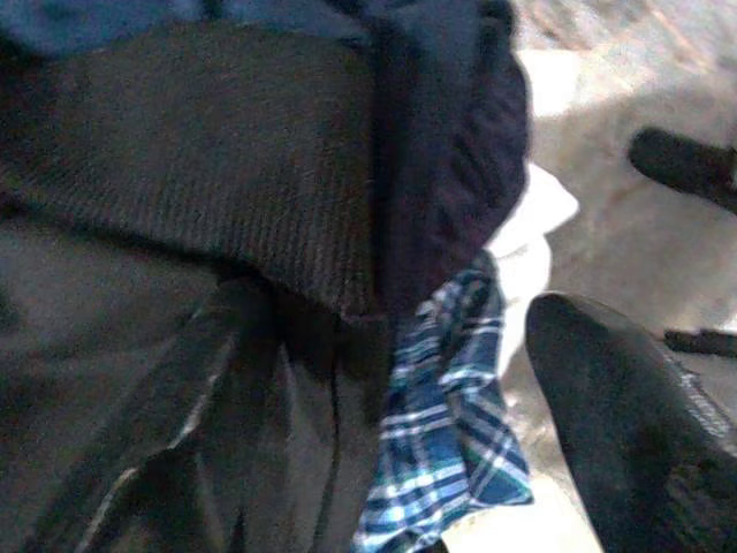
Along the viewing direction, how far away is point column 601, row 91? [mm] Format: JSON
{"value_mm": 655}

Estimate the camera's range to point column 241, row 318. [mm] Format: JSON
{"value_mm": 78}

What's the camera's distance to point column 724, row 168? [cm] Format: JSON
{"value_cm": 58.8}

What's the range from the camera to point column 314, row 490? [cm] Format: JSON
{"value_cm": 11.2}

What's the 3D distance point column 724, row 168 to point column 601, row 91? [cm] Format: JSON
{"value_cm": 19.1}

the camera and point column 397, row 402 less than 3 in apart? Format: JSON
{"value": false}

